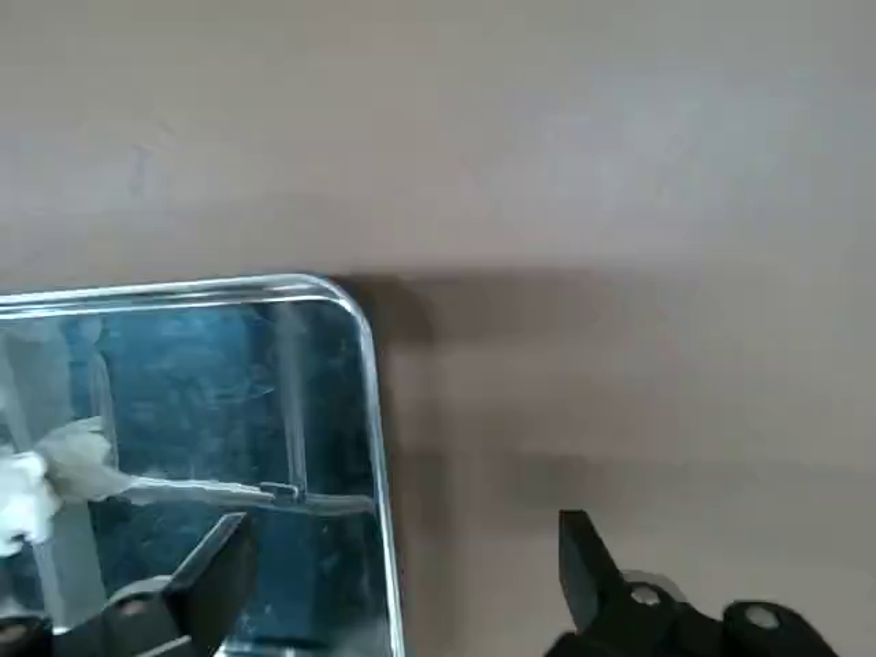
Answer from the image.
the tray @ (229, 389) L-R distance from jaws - left: 8.0 cm
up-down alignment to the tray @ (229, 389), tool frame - up: 2.2 cm
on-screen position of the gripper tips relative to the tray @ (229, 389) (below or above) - below
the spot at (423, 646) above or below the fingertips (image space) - below
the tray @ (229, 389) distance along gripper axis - 6.8 cm
